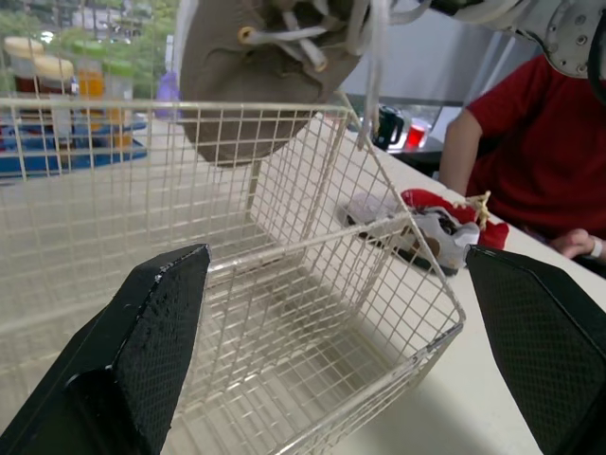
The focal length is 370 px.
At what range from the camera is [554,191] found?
83.4cm

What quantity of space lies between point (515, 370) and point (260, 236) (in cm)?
31.9

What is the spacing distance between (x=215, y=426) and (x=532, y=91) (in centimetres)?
93.0

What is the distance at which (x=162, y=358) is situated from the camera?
2.78 inches

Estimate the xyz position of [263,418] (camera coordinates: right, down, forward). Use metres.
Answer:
(-0.026, 0.126, 0.244)

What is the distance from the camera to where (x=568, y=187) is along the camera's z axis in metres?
0.820

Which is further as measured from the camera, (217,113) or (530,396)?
(217,113)

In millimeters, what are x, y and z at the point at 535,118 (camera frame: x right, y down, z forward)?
(531, -248, 843)

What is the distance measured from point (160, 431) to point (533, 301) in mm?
76

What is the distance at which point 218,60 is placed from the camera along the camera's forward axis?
0.208 m

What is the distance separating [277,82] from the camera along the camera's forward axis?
0.238 metres

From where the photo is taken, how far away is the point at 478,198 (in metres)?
0.521

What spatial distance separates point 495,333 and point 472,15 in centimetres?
25.1

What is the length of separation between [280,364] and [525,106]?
2.793ft

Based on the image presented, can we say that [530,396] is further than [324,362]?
No

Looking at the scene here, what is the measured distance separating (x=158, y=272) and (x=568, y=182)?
97.5 centimetres

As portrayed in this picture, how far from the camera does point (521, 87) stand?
0.838 metres

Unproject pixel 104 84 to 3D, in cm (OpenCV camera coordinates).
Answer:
(-22.6, -16.2, 42.0)

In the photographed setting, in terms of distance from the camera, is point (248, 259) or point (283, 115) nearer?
point (248, 259)

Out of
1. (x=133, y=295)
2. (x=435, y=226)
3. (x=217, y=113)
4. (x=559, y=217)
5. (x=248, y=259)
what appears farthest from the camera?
(x=559, y=217)

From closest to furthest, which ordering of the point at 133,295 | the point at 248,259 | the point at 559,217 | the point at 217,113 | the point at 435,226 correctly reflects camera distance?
the point at 133,295
the point at 248,259
the point at 217,113
the point at 435,226
the point at 559,217

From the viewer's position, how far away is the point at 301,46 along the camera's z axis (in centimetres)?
20.4

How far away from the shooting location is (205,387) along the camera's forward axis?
0.251 m
